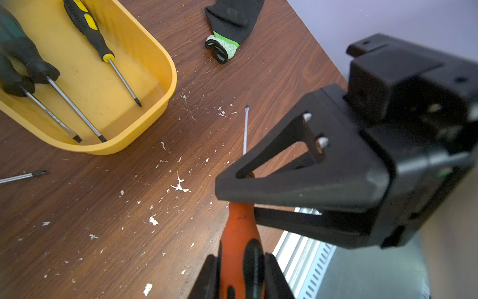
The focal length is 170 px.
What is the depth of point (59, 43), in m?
0.23
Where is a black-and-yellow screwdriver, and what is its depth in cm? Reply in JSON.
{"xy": [82, 18], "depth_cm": 22.4}
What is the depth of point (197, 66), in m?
0.31
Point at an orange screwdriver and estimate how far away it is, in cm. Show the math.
Pixel: (241, 252)
Opposite edges: (219, 250), (263, 250)
Size in the image = 263 - 219 = 44 px
Actual size ≈ 2.1 cm
Depth = focal length × actual size / size in the image = 170 × 2.1 / 44 = 8.1 cm
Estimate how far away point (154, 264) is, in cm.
23.2
